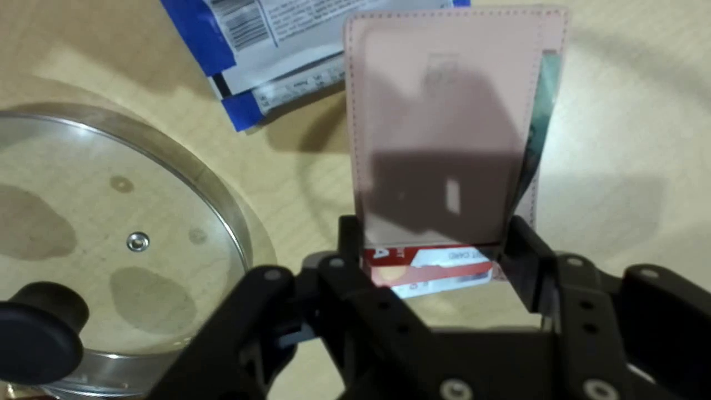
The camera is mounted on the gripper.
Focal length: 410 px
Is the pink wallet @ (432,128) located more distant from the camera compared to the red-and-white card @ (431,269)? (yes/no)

no

